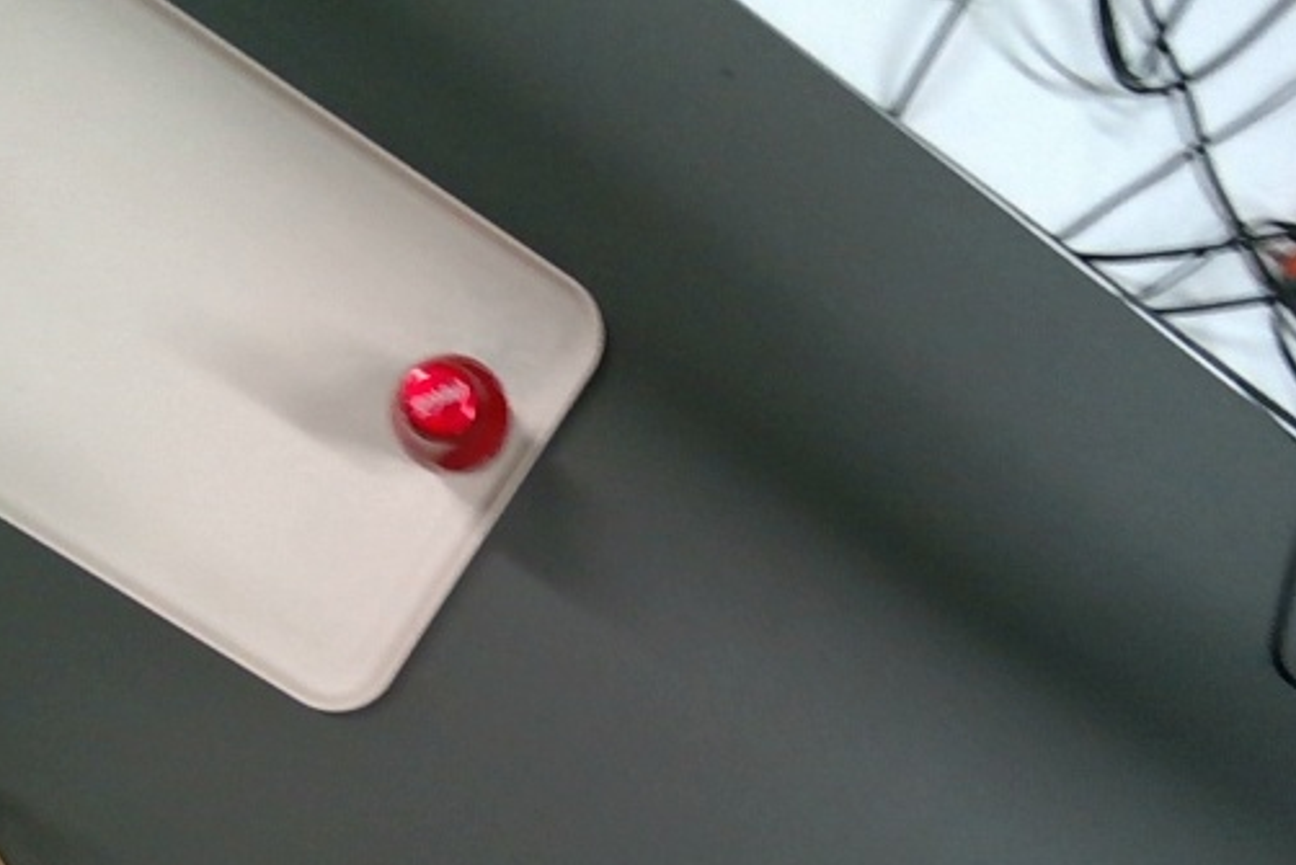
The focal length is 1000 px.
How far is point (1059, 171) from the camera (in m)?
0.556
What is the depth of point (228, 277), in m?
0.520
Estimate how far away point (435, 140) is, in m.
0.525
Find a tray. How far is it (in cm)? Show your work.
Location: (94, 295)
Edges: (33, 536), (304, 96)
Span in pixels = √((304 − 33)² + (536 − 96)²) = 517 px
Actual span ≈ 27.1 cm
Depth = focal length × actual span / span in pixels = 1000 × 27.1 / 517 = 52.4 cm
